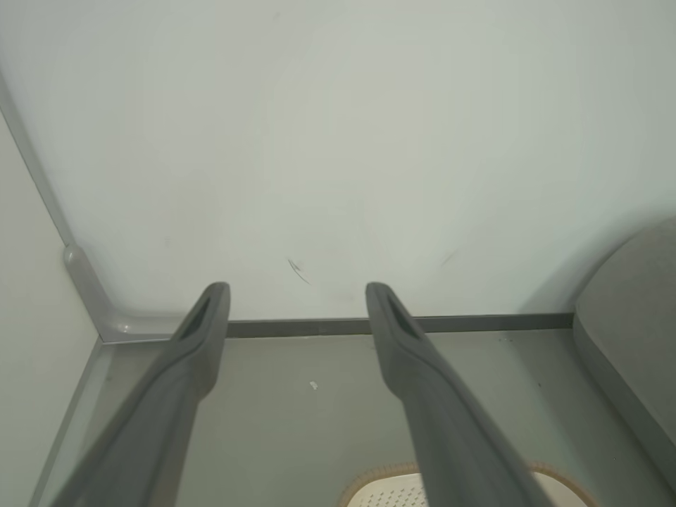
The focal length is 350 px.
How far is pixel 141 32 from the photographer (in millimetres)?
337

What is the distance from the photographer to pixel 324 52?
0.376m

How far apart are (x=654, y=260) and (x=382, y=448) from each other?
478 millimetres

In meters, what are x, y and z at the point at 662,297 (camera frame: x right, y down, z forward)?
(0.441, 0.060, 0.489)

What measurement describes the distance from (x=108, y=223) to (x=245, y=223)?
0.672 feet

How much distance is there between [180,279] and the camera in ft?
1.846

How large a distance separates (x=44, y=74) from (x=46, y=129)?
0.068 metres

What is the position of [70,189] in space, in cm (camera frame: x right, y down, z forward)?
(-37.2, -8.8, 43.6)

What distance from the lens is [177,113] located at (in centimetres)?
39.6

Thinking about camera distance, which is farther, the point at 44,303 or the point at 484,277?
the point at 484,277

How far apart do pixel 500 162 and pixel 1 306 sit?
0.649m

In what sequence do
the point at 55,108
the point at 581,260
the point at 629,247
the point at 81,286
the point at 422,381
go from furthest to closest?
the point at 581,260, the point at 629,247, the point at 81,286, the point at 55,108, the point at 422,381

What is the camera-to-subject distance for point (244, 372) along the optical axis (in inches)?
23.96

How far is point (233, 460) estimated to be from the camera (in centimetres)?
49.8

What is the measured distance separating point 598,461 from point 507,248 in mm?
358

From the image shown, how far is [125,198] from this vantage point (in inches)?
18.01

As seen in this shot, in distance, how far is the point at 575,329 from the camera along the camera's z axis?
658mm

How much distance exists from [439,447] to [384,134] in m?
0.429

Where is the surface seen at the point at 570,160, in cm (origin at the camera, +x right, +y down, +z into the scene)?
(32.6, -13.0, 49.9)

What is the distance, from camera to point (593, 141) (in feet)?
1.579

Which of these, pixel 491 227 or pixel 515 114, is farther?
pixel 491 227

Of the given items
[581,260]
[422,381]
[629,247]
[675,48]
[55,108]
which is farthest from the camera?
[581,260]
